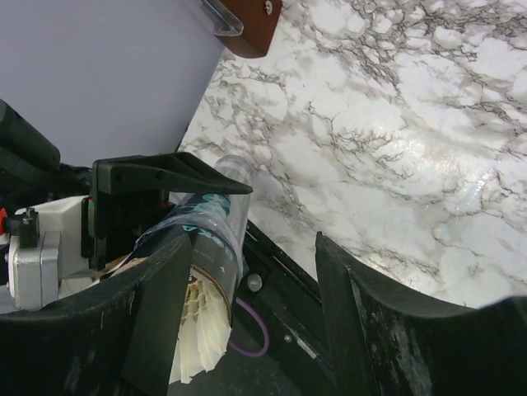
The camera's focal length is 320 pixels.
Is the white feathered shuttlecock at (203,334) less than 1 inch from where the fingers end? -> No.
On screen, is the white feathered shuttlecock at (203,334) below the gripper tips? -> Yes.
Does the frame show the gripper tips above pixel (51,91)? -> No.
